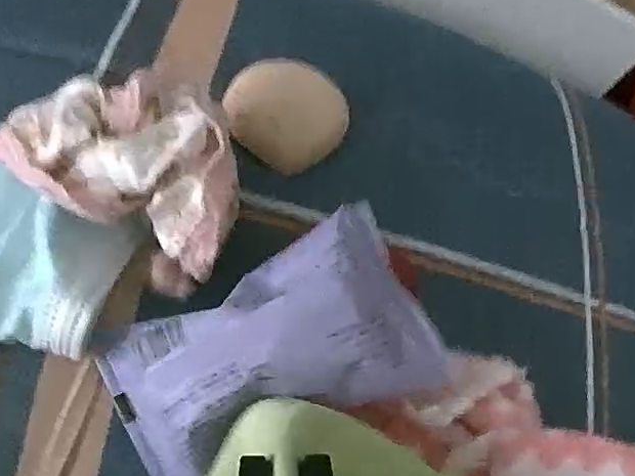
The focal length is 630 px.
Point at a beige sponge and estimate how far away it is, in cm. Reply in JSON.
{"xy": [289, 113], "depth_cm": 24.0}
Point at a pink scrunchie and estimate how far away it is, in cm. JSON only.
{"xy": [125, 164], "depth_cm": 17.2}
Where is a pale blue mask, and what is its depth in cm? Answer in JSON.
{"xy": [12, 256], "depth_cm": 18.1}
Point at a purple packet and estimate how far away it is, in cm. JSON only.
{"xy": [279, 348], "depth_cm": 17.5}
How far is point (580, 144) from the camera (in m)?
0.311
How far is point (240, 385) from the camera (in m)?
0.175
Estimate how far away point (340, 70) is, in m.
0.277
